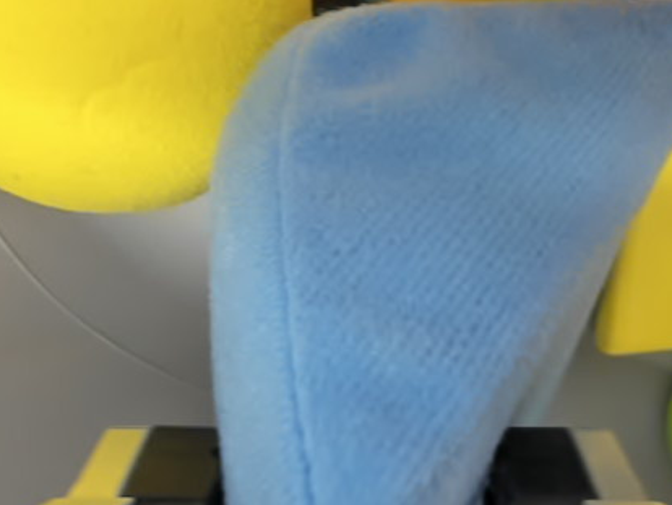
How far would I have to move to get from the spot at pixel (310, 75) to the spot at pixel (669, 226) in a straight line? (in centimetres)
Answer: Just about 7.1 cm.
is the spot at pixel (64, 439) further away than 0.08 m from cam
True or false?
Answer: True
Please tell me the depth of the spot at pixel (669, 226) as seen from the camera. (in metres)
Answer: It's about 0.135 m away.
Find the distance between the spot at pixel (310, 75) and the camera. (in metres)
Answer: Roughly 0.100 m from the viewpoint.
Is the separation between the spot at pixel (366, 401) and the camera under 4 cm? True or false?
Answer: False
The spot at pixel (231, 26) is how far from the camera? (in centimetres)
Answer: Approximately 10.9 cm.
